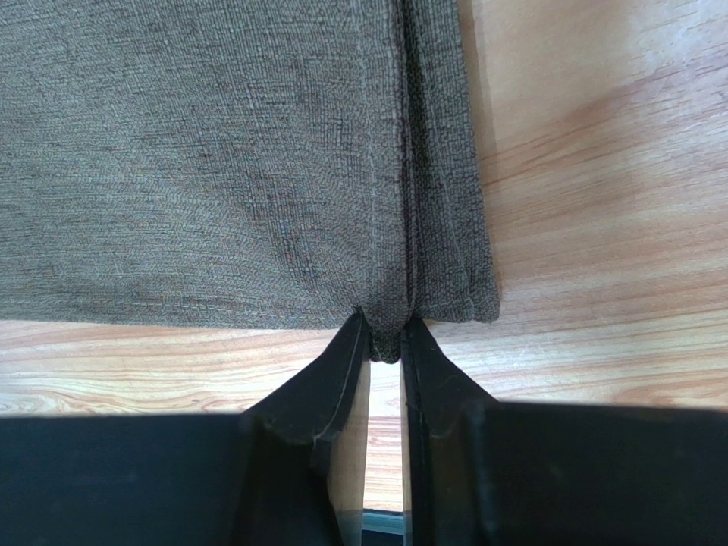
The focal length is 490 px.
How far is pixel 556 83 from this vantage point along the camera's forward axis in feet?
0.314

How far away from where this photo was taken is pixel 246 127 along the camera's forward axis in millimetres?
127

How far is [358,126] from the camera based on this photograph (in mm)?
116

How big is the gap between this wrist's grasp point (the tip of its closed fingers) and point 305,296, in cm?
2.7

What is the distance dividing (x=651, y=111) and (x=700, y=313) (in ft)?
0.176

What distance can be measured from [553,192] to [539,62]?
29 mm

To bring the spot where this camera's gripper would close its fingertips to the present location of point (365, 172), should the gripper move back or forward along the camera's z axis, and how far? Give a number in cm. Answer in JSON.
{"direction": "back", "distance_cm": 2.7}

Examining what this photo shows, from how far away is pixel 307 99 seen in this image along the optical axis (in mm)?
117

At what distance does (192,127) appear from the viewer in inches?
5.24

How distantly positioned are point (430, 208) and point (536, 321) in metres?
0.045

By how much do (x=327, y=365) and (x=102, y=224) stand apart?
0.356 ft

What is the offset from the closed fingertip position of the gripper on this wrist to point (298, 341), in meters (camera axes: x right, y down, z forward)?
(-0.029, 0.008, 0.026)

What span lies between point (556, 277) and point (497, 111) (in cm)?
4.6

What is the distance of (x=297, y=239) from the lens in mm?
143

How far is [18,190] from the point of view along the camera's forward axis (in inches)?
6.83

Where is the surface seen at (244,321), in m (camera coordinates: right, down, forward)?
(-0.043, 0.017, 0.177)

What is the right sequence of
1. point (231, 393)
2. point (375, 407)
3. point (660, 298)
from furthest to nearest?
point (231, 393) → point (375, 407) → point (660, 298)

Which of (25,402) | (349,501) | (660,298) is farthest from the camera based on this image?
(25,402)

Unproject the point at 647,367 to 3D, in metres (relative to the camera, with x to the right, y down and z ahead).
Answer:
(0.078, 0.026, 0.130)

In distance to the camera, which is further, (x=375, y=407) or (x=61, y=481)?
(x=375, y=407)

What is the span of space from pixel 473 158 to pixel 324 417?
0.220 ft

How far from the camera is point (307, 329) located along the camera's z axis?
16.9 cm

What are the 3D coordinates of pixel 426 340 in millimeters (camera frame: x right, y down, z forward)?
(15, 17, 120)

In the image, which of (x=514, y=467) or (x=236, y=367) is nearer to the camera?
(x=514, y=467)

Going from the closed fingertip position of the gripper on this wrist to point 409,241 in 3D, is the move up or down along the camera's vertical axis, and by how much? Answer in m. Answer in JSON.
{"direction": "up", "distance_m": 0.025}

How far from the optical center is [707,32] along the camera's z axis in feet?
0.271

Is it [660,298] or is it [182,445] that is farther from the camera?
[660,298]
